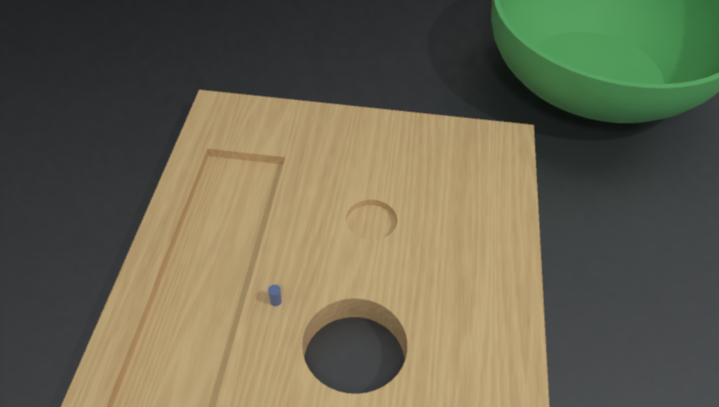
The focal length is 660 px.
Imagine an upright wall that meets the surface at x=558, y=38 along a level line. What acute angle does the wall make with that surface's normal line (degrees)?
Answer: approximately 2°
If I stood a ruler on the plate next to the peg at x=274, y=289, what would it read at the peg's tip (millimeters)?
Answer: approximately 8 millimetres
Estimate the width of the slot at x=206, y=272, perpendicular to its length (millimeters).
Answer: approximately 36 millimetres
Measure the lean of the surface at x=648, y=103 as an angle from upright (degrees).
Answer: approximately 8°
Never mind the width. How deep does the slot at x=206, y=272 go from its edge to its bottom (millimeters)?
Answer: approximately 5 millimetres
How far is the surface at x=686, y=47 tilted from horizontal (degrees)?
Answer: approximately 45°
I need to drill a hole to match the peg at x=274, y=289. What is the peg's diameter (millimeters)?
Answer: approximately 5 millimetres
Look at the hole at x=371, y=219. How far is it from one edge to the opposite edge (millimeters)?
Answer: approximately 21 millimetres
